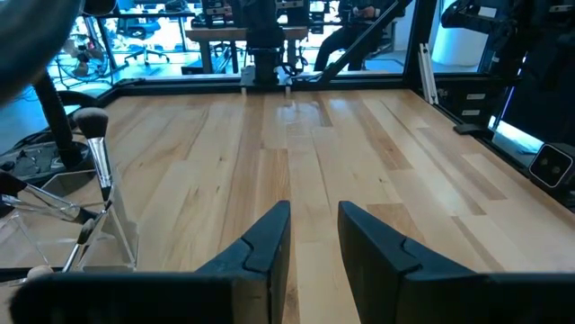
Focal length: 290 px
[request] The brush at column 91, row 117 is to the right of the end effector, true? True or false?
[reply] false
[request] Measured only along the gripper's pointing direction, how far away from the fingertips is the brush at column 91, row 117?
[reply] around 0.165 m
